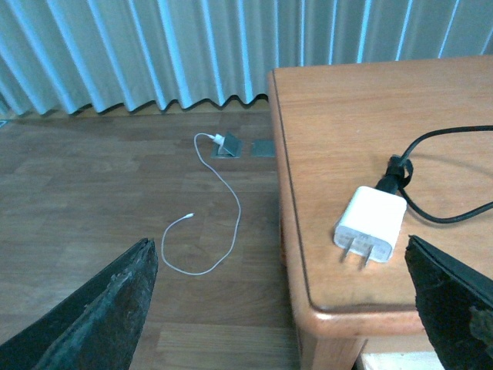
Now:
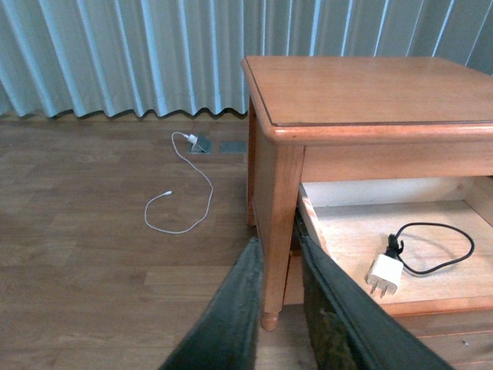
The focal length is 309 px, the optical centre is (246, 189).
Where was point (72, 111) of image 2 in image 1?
[91, 106]
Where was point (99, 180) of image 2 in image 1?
[115, 197]
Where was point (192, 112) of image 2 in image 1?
[220, 103]
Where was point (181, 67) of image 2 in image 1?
[204, 51]
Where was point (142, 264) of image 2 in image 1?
[156, 319]
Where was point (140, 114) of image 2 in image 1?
[162, 107]
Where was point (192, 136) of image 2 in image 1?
[218, 136]
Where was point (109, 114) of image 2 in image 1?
[130, 108]
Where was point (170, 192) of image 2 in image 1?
[192, 214]
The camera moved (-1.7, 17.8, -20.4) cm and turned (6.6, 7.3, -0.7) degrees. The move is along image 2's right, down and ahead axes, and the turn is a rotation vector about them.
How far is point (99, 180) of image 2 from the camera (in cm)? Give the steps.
Same point in image 1: (115, 197)
Lens distortion: small
Corrected for the turn = (115, 197) rotated by (-6.6, -7.3, 0.7) degrees = (64, 233)
Shift in y = 233 − 180 = 53 px
Pixels from centre = 233 − 189 = 44 px
Depth = (focal length × move down − pixels from centre × move ahead) ÷ shift = (309 × 17.8 − 44 × (-20.4)) ÷ 53 = (5500.2 − (-897.6)) ÷ 53 = 6397.8 ÷ 53 = 120.7 cm
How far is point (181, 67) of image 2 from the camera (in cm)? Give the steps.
Same point in image 1: (204, 51)
Lens distortion: small
Corrected for the turn = (204, 51) rotated by (-6.6, -7.3, 0.7) degrees = (167, 88)
Shift in y = 88 − 67 = 21 px
Pixels from centre = 88 − 189 = -101 px
Depth = (focal length × move down − pixels from centre × move ahead) ÷ shift = (309 × 17.8 − (-101) × (-20.4)) ÷ 21 = (5500.2 − 2060.4) ÷ 21 = 3439.8 ÷ 21 = 163.8 cm
